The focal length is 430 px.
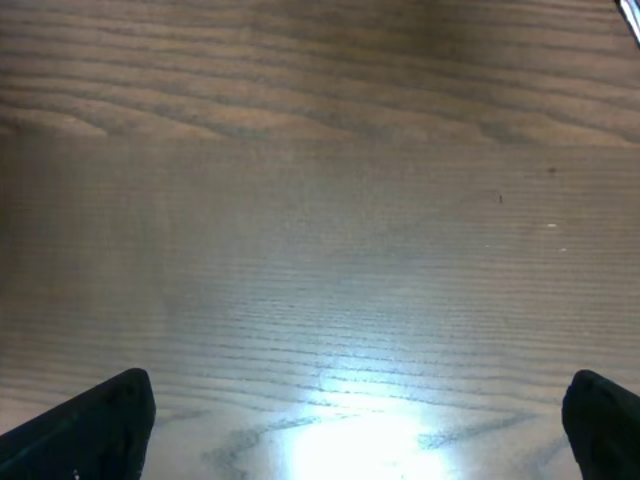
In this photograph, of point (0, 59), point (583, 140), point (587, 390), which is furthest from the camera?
point (0, 59)

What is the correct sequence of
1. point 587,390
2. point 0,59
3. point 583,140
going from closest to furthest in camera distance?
point 587,390
point 583,140
point 0,59

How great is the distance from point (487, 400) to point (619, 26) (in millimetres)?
257

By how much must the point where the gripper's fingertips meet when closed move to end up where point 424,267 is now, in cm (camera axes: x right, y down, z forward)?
(6.1, -1.6, 18.3)

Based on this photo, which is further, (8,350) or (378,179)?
(8,350)

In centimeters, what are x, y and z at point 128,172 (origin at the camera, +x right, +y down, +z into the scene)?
(-12.3, -4.3, 29.0)

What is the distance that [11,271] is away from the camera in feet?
0.99

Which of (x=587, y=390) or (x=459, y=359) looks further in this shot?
(x=459, y=359)

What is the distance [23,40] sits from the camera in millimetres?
290

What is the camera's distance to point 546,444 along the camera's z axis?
27.8cm

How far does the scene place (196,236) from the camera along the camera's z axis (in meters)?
0.29

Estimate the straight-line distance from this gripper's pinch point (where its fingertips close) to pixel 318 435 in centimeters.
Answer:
22.0

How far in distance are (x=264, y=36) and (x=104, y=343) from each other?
0.23 m

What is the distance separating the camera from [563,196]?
0.876 ft

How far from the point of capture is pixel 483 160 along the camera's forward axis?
0.27 m

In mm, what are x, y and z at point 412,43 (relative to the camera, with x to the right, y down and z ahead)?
(59, -124, 269)

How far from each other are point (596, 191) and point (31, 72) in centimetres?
37.1

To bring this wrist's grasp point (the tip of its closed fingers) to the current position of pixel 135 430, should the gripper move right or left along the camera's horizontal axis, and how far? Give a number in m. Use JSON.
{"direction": "left", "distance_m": 0.045}

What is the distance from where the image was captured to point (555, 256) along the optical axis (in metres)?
0.27

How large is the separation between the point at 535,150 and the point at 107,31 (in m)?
0.28

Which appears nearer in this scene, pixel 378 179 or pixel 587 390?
pixel 587 390

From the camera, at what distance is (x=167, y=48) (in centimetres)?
28.3

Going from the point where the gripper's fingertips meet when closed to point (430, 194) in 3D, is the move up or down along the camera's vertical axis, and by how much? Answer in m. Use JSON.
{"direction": "up", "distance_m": 0.064}

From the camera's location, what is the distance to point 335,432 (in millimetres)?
290

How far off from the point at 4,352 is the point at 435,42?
34.9cm

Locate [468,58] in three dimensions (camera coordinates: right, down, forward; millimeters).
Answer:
(94, -116, 267)

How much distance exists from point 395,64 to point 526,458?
10.81 inches
